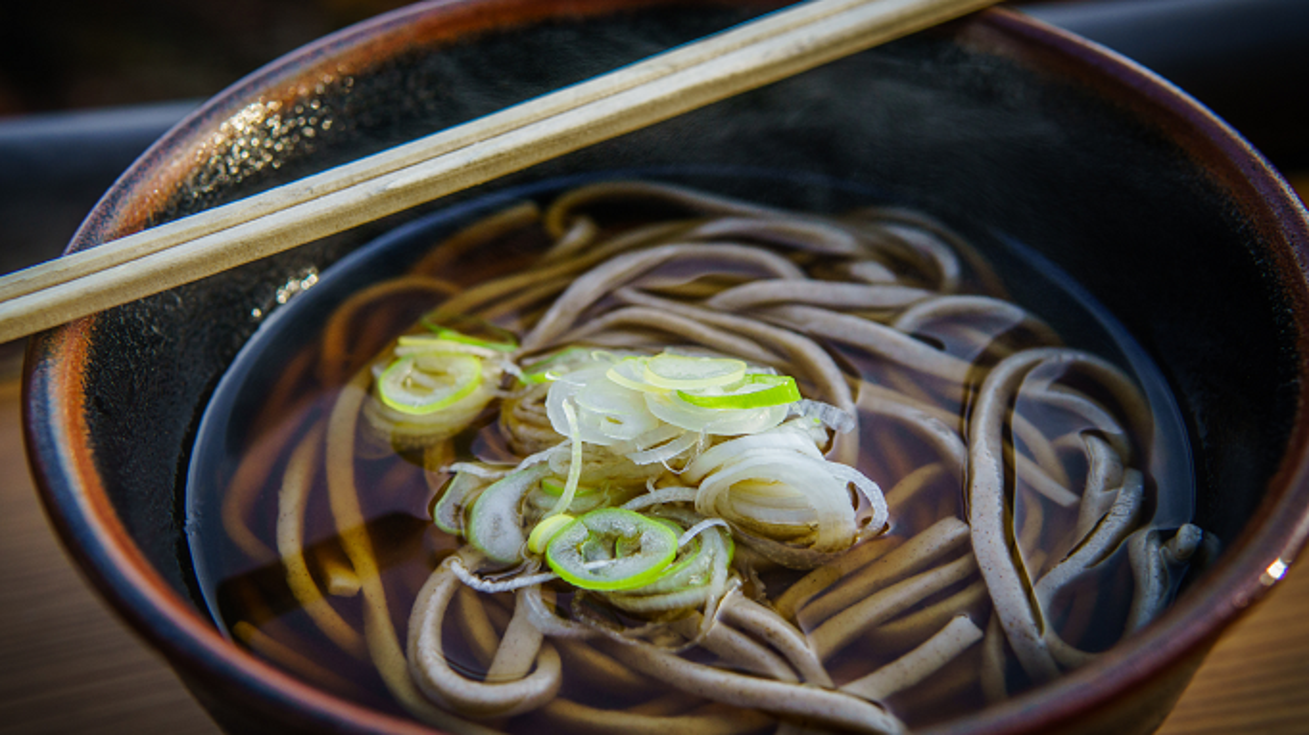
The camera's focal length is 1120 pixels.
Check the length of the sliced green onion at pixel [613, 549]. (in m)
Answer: 0.019 m
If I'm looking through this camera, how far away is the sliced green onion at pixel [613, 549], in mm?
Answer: 164 mm
